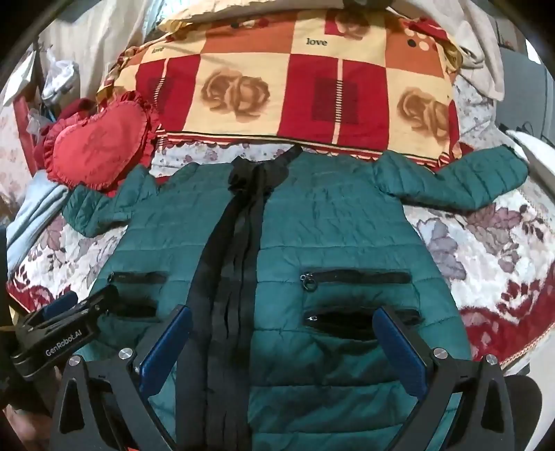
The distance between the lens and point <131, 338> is 6.8 inches.
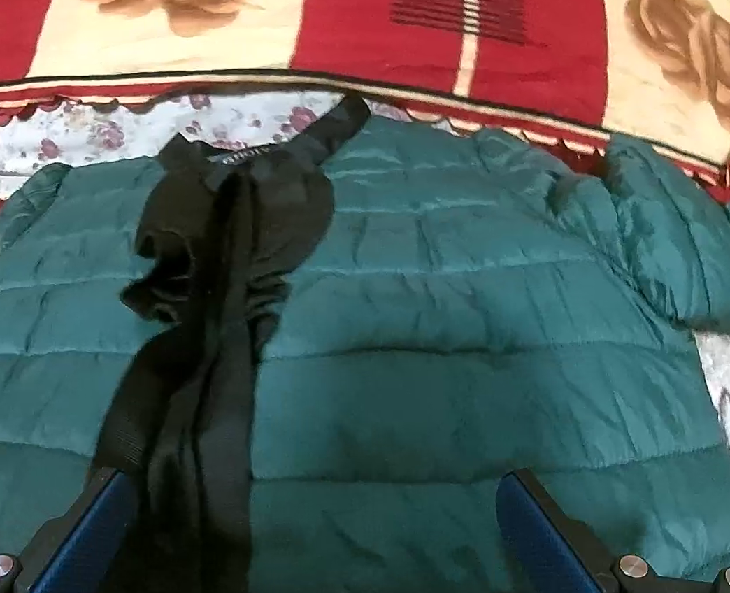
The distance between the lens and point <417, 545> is 4.3 inches.
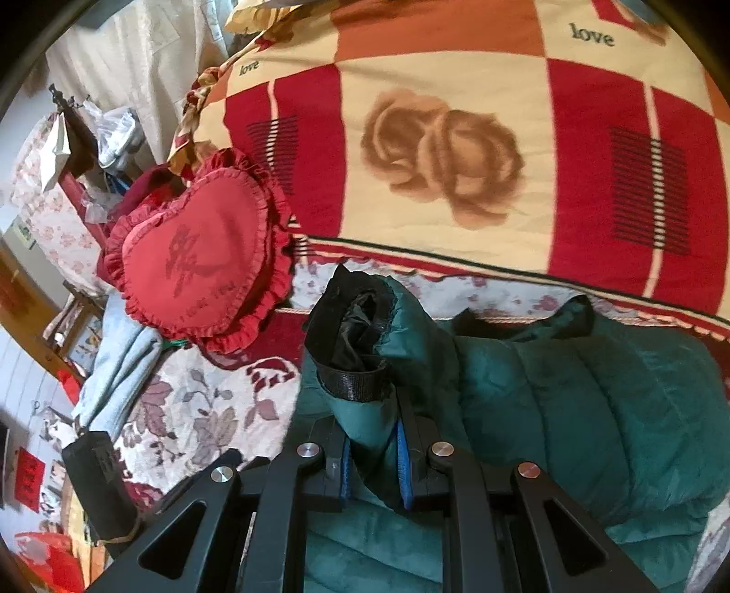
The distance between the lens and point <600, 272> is 9.1 inches.
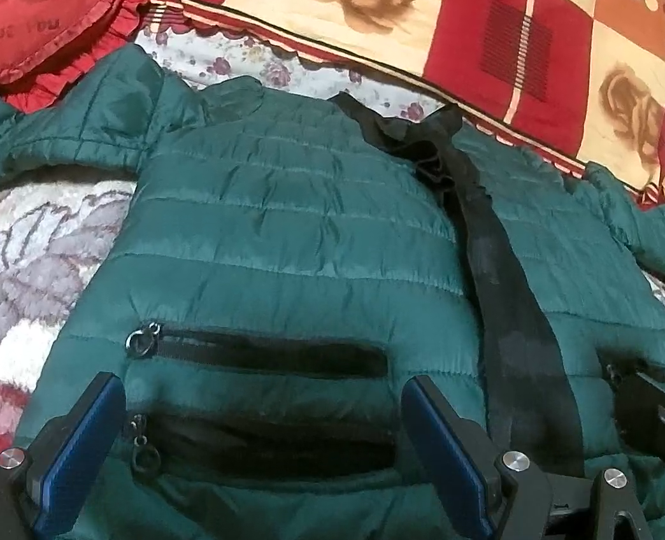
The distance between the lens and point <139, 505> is 4.6 inches.
